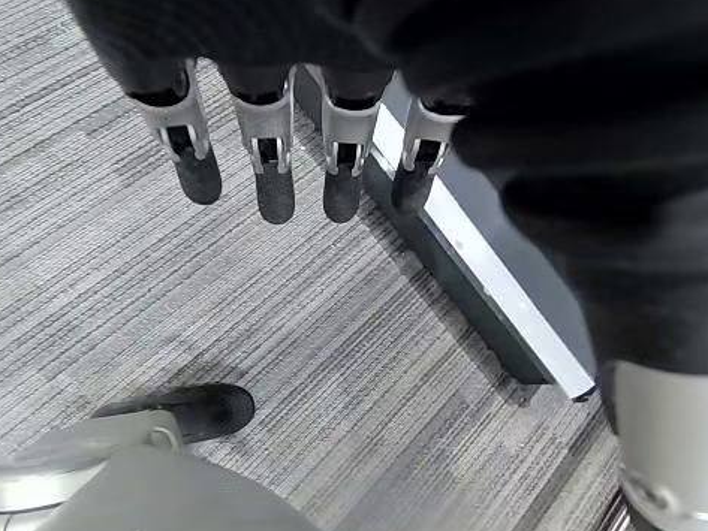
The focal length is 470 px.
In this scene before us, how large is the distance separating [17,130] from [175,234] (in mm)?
207

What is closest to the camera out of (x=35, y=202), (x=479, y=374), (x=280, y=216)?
(x=280, y=216)

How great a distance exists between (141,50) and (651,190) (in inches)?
3.83

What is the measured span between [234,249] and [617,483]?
2.051 feet

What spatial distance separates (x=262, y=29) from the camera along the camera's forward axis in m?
0.092

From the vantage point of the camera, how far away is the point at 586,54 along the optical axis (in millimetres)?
66

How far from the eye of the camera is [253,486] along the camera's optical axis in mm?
229

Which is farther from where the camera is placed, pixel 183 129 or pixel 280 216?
pixel 280 216

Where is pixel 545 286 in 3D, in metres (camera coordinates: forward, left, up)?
(0.553, -0.218, -0.025)

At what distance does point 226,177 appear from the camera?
59.1 centimetres

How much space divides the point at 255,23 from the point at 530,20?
0.163ft

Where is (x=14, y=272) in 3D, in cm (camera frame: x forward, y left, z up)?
(49.2, 37.1, -0.8)

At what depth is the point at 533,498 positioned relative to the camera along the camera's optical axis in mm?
619

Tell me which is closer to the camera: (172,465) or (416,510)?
(172,465)

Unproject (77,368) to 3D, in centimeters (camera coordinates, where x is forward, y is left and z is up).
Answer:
(48.9, 30.3, -11.3)

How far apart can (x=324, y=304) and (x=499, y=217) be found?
0.232 metres

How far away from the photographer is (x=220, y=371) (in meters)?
0.534

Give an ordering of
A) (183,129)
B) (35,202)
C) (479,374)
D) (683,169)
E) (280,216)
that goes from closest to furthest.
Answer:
(683,169) < (183,129) < (280,216) < (35,202) < (479,374)

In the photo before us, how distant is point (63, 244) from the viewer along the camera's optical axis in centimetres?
51.4

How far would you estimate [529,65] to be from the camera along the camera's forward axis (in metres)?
0.070

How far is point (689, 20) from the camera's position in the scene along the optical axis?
5.9 centimetres

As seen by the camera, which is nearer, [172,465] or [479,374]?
[172,465]

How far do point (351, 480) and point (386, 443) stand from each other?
0.210 feet
